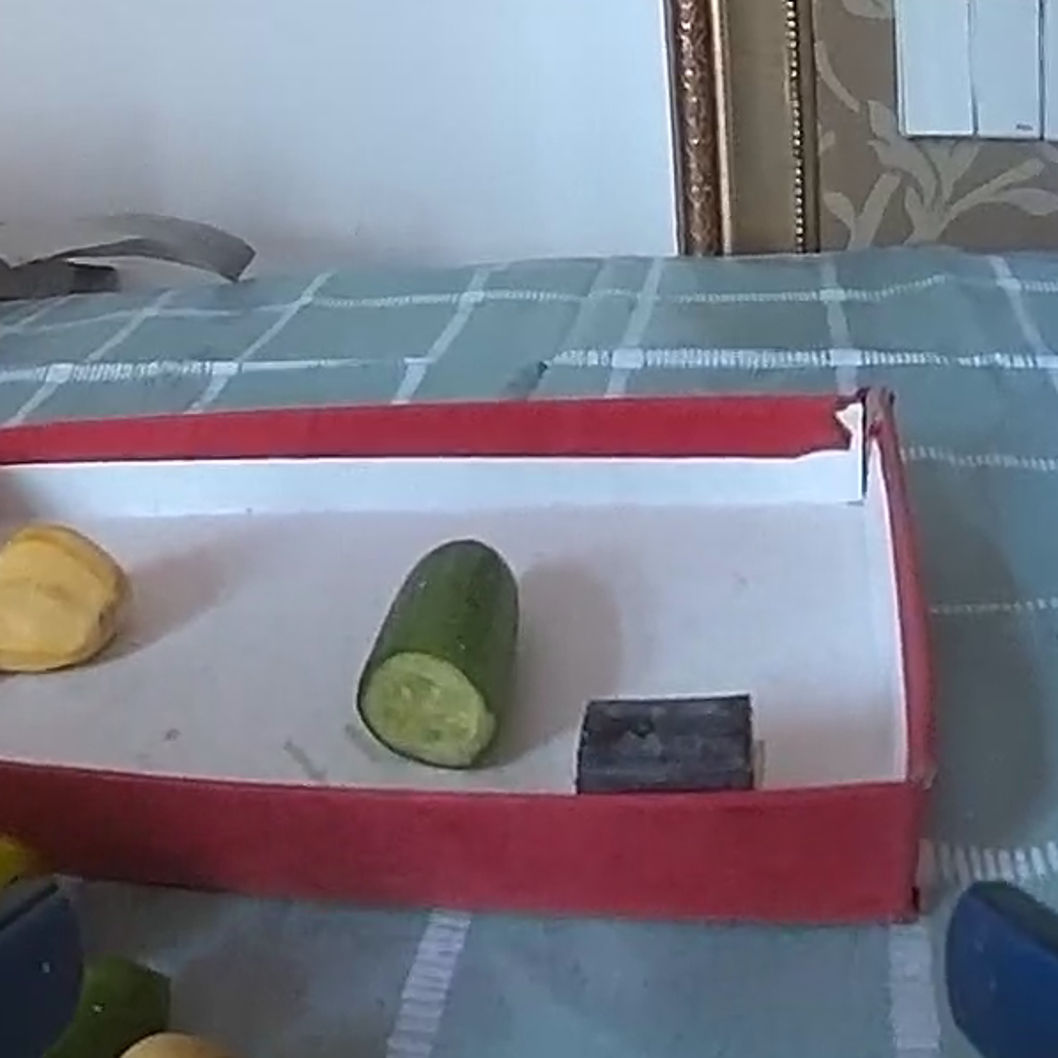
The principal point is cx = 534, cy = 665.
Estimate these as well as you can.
Can you work out the 3D position of the cucumber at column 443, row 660 relative to the camera? Please use x right, y up, z forward and give the numbers in cm.
Answer: (-1.5, -1.9, 28.7)
